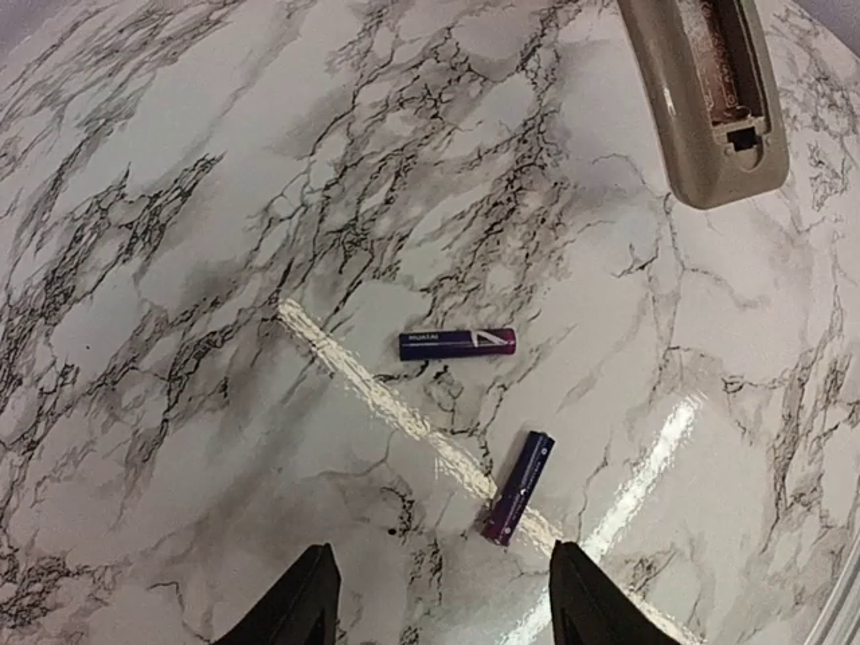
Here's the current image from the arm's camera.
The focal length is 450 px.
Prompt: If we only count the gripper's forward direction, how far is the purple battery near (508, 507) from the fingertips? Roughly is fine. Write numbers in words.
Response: Five centimetres.

